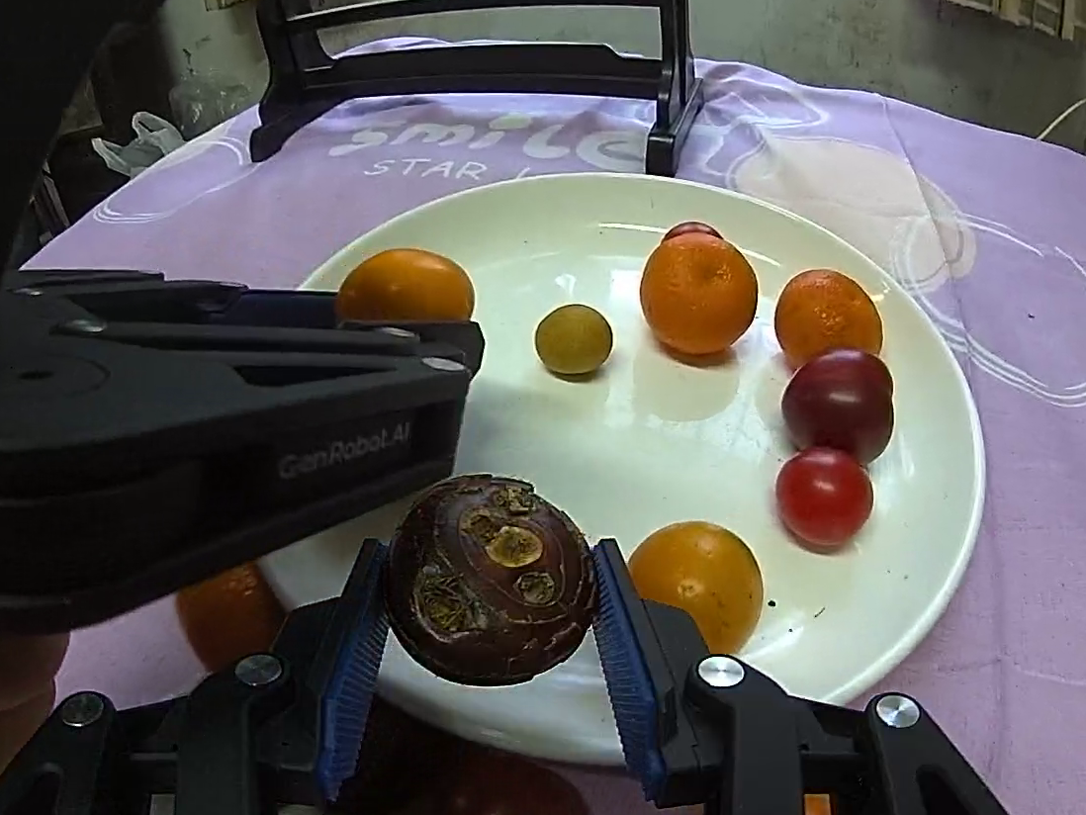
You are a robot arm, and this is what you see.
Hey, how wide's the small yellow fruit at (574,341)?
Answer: 28 millimeters
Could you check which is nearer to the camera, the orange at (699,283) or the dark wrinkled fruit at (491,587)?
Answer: The dark wrinkled fruit
